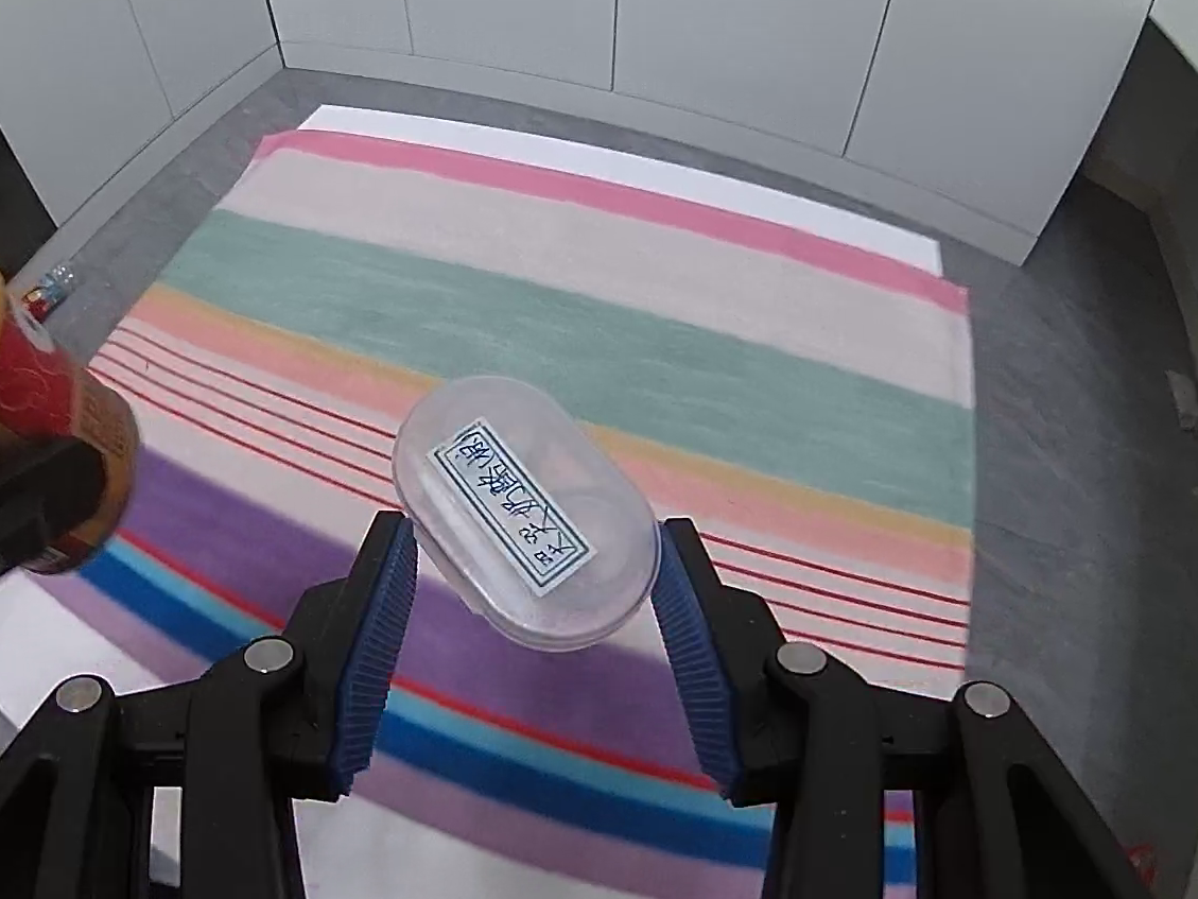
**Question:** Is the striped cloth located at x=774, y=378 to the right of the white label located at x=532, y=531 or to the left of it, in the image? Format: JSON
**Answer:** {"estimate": "right"}

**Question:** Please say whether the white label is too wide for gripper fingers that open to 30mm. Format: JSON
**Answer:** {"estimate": false}

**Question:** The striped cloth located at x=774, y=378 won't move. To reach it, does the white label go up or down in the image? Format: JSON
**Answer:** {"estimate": "up"}

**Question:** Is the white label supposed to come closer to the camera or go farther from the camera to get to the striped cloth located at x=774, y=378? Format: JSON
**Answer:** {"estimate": "farther"}

